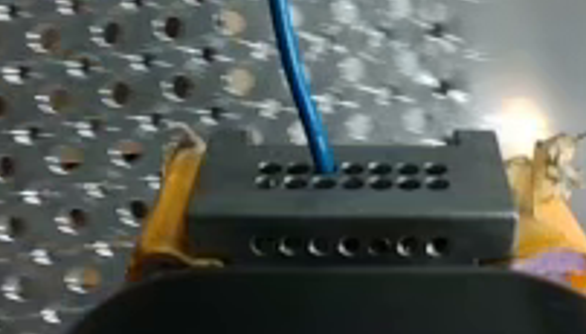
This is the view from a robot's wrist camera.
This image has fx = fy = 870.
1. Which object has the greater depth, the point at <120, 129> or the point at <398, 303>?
I think the point at <120, 129>.
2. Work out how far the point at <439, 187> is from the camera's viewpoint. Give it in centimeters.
Somewhere near 12.2 centimetres.
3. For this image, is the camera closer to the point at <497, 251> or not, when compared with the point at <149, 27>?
yes
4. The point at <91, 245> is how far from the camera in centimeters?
Estimated at 30.2 centimetres.
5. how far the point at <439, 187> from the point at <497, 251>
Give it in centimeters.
That's roughly 1.2 centimetres.
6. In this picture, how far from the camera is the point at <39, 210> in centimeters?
Approximately 30.0 centimetres.
